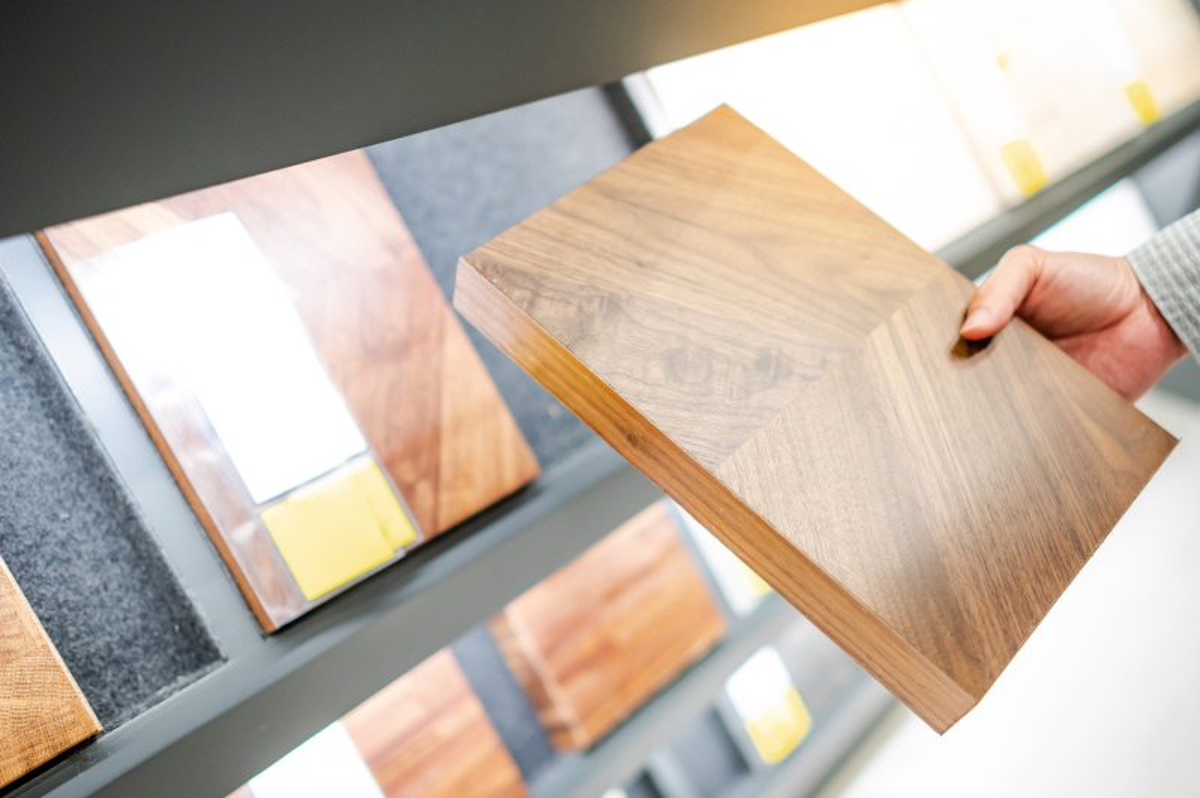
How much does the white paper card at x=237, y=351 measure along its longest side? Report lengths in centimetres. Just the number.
18.0
